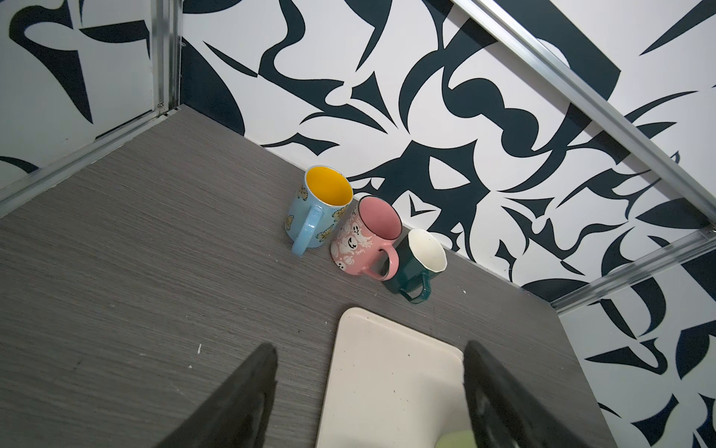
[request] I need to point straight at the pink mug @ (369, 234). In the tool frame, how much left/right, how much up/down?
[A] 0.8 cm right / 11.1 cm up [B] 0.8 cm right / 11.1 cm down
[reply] B
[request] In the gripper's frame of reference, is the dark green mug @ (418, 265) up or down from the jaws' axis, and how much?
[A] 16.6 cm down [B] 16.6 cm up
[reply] A
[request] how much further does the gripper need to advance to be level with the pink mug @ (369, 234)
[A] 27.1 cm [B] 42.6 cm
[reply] A
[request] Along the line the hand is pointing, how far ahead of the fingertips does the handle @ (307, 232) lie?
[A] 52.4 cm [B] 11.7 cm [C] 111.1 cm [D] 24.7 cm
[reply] D
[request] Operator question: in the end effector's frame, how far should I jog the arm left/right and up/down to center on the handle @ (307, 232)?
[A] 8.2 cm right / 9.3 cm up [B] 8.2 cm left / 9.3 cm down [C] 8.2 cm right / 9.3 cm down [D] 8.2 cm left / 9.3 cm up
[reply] B
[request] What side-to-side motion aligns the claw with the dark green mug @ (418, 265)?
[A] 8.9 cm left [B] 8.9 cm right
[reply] B
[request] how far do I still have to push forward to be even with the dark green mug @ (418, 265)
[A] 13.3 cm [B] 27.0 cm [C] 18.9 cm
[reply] B
